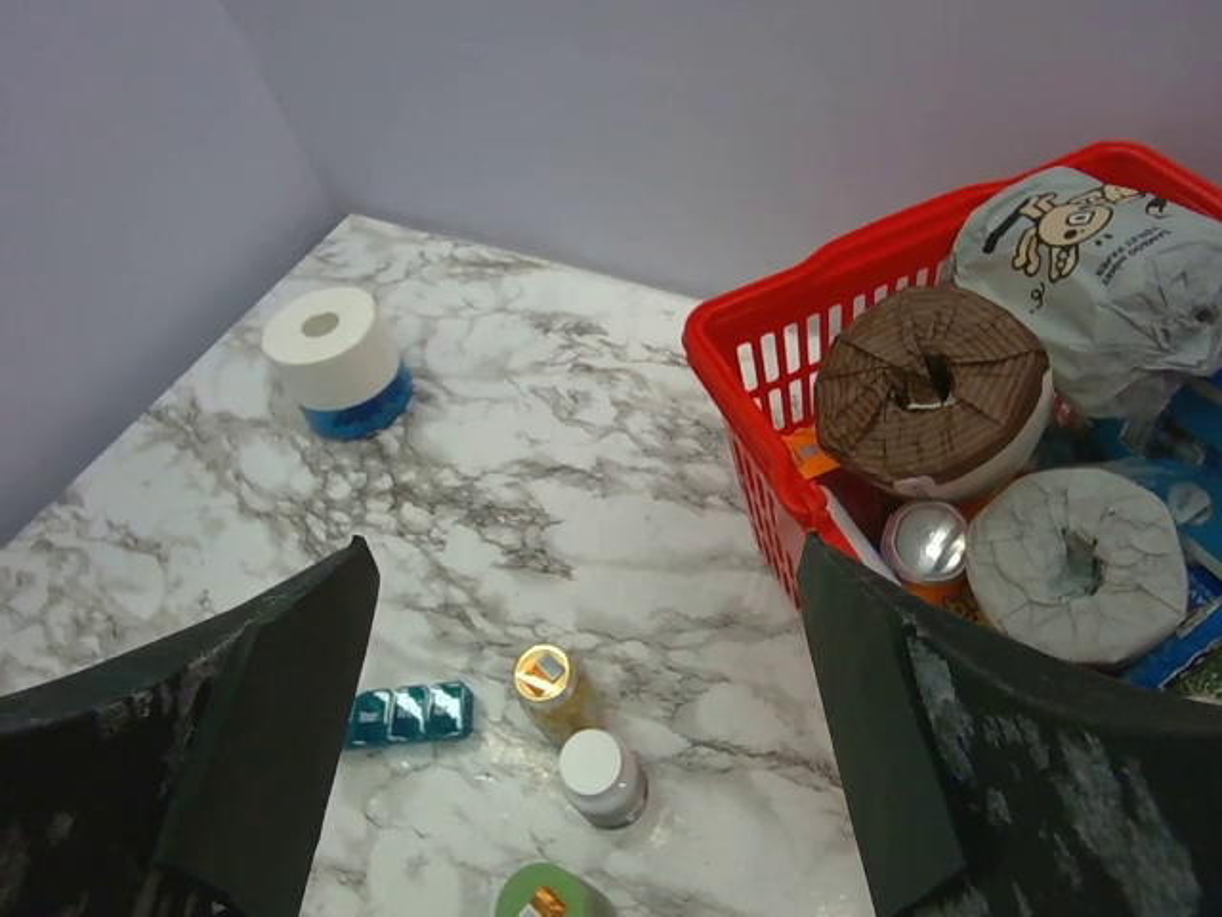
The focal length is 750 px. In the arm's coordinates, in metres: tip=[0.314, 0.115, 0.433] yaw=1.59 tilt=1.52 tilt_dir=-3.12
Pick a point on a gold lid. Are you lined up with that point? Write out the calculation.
Gold lid: at (541, 673)
Spot straight below the gripper: (709, 882)
Offset right in the picture ≈ -0.093 m
Offset up in the picture ≈ 0.110 m
Picture right, in the arm's axes = (cos(yaw), sin(yaw)) = (cos(1.59), sin(1.59)) = (-0.019, 1.000)
Picture up, in the arm's axes = (-sin(yaw), cos(yaw)) = (-1.000, -0.019)
Move = offset right × picture right + offset up × picture up = -0.093 × (-0.019, 1.000) + 0.110 × (-1.000, -0.019) = (-0.108, -0.095) m
New position = tip + move = (0.314, 0.115) + (-0.108, -0.095) = (0.206, 0.020) m
Length of the move = √((-0.108)² + (-0.095)²) = 0.144 m
Lined up (within 0.02 m)? 0.144 ≥ 0.02, so no
